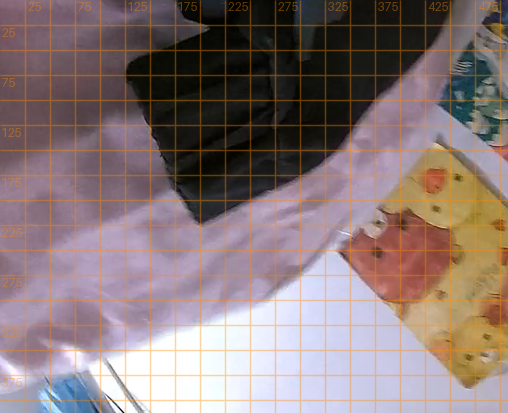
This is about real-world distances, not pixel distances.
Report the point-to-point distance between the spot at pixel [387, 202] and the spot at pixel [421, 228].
6.7 cm

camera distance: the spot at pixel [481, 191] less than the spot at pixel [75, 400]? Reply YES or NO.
YES

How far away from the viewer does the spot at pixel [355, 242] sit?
55.1 cm

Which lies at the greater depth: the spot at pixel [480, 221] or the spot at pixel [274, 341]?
the spot at pixel [274, 341]

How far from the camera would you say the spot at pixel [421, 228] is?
48.9 cm

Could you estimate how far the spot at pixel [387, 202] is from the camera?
51.7 cm

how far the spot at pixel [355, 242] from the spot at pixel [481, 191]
21.2 cm

